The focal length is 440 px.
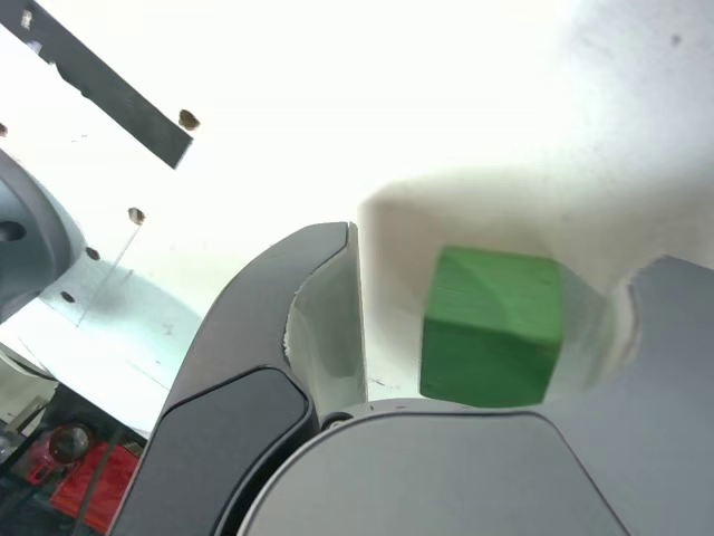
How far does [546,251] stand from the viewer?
149mm

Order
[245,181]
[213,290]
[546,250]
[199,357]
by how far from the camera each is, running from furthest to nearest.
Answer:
[213,290] > [245,181] > [546,250] > [199,357]

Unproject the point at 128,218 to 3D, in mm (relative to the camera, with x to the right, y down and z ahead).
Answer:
(-106, -24, 205)

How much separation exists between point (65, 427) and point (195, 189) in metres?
1.370

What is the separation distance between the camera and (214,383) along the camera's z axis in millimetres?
72

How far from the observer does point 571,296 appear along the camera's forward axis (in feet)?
0.513

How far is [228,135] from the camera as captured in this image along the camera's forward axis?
0.159 m

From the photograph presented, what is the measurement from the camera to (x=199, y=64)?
14.5cm

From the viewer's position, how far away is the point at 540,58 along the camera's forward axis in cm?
11.5

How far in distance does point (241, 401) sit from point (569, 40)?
0.116 metres

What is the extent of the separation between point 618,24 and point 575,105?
0.067ft

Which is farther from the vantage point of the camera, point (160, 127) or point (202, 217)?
point (202, 217)

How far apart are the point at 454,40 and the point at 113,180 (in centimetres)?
15.5

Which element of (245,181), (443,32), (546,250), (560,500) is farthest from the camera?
(245,181)

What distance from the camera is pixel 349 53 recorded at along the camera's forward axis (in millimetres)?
129

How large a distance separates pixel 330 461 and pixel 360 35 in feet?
0.377

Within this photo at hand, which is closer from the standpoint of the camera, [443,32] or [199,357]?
[199,357]

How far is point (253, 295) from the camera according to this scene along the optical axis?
3.52 inches

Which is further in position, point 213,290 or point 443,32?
point 213,290

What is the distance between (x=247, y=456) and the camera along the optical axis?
6.1 centimetres

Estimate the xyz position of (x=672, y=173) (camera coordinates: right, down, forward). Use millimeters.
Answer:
(90, -27, 122)

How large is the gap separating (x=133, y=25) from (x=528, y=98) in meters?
0.129

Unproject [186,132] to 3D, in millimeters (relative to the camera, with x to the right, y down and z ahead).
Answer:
(-63, -52, 164)
